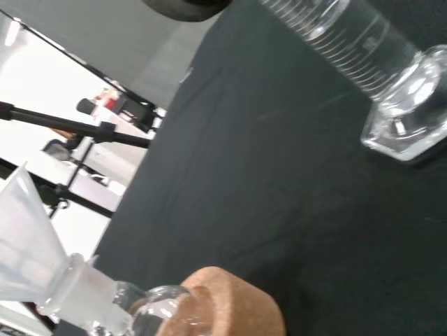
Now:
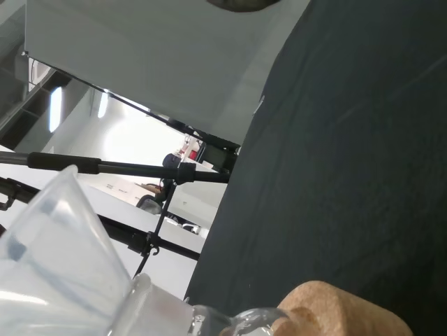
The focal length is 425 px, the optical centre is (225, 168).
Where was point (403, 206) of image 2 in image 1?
[290, 213]
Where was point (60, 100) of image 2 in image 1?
out of view
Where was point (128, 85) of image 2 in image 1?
[48, 20]
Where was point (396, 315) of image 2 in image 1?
[270, 297]
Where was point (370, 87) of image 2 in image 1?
[285, 100]
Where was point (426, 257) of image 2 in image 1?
[298, 257]
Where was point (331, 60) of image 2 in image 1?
[258, 58]
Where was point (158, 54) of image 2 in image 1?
out of view
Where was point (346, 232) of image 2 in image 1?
[246, 223]
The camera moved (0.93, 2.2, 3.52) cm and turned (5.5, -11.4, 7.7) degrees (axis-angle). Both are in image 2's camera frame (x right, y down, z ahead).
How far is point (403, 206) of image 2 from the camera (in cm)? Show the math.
In image 1: (290, 213)
Lens distortion: small
Without the rotation = (290, 213) rotated by (-5.5, 11.4, -7.7) degrees = (391, 243)
Parallax in y = 243 − 206 = 37 px
Pixels from centre = 243 − 168 = 75 px
Depth = (focal length × move down − pixels from centre × move ahead) ÷ parallax = (425 × 2.2 − 75 × 3.52) ÷ 37 = (935 − 264) ÷ 37 = 671 ÷ 37 = 18.1 cm
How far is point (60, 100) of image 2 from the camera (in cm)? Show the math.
In image 1: out of view, so can't triangulate
Depth ≈ 562.7 cm
